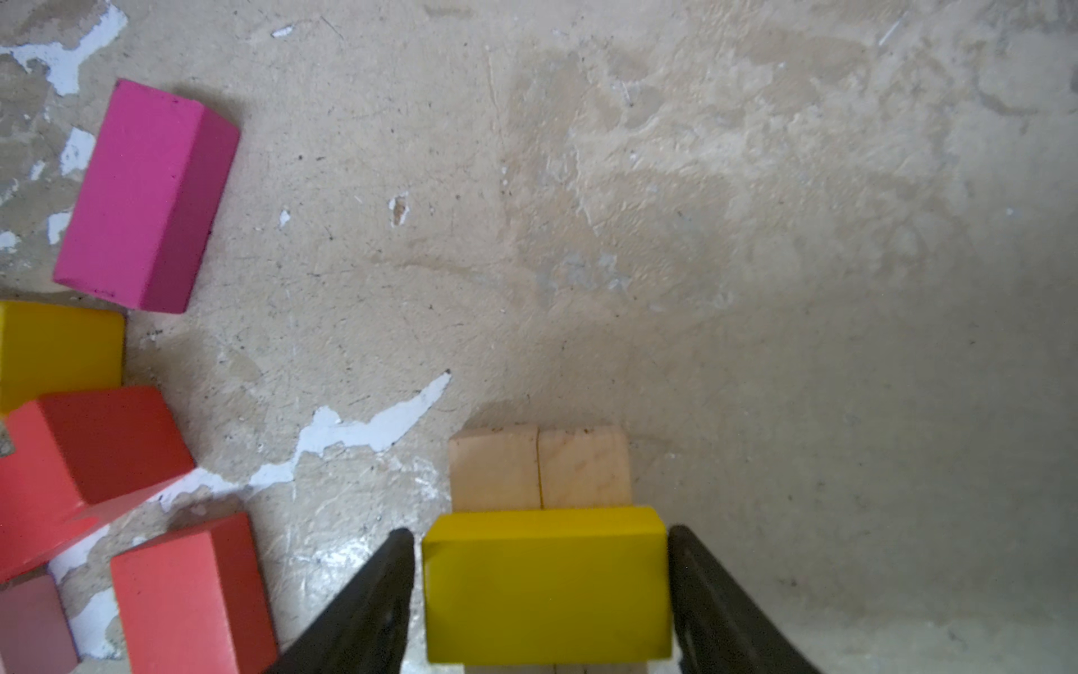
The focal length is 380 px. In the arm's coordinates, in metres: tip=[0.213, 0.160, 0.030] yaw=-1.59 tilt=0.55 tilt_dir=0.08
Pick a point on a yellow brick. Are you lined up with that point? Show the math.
Yellow brick: at (547, 584)
Where the gripper would land: (533, 552)
Gap right in the picture ≈ 0.004 m
Gap up in the picture ≈ -0.003 m
Picture right, in the arm's axes = (cos(yaw), sin(yaw)) = (cos(-1.59), sin(-1.59)) = (-0.019, -1.000)
Picture up, in the arm's axes = (-sin(yaw), cos(yaw)) = (1.000, -0.019)
Move = gap right × picture right + gap up × picture up = 0.004 × (-0.019, -1.000) + (-0.003) × (1.000, -0.019) = (-0.003, -0.004) m
Target = tip + move = (0.213, 0.160) + (-0.003, -0.004) = (0.210, 0.156) m
Distance to move = √((-0.003)² + (-0.004)²) = 0.005 m
Lined up (within 0.02 m)? 0.005 < 0.02, so yes
